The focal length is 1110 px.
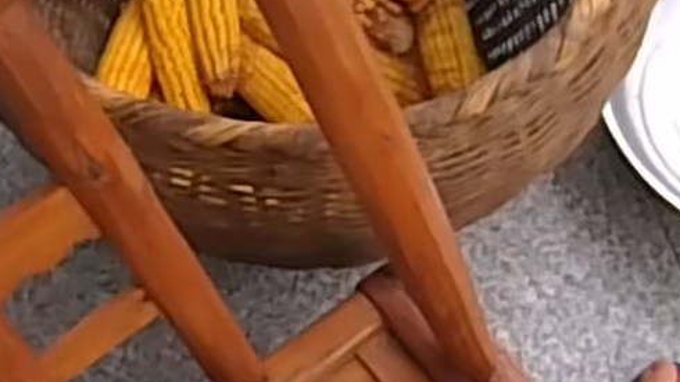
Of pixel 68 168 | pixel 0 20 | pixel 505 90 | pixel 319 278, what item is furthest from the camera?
pixel 319 278

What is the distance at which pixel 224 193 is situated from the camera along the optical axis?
68.8 centimetres

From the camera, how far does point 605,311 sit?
995mm

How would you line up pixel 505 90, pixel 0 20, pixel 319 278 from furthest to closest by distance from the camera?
pixel 319 278
pixel 505 90
pixel 0 20

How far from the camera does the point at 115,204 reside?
0.483 m

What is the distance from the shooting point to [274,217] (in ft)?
2.298

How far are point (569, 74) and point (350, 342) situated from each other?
0.216 meters

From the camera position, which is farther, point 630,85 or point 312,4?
point 630,85

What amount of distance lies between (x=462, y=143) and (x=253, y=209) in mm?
136

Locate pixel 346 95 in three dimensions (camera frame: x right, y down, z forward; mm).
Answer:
(3, -42, 494)

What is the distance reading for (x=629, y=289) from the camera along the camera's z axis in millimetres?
1002

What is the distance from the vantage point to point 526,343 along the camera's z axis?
0.989 meters

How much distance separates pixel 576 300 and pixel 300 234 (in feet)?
1.265

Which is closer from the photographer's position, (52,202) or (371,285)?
(52,202)

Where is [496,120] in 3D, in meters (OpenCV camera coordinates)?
(0.095, -0.043, 0.674)

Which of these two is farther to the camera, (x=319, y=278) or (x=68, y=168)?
(x=319, y=278)

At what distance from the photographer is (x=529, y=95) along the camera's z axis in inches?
26.71

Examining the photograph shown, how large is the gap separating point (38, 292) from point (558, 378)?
47.5 centimetres

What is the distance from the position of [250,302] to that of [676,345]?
1.250 ft

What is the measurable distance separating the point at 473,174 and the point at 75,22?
47.8cm

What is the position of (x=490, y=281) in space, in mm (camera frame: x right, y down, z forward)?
(138, 83, 1012)

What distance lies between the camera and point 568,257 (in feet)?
3.346

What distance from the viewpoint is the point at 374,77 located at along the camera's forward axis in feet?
1.634
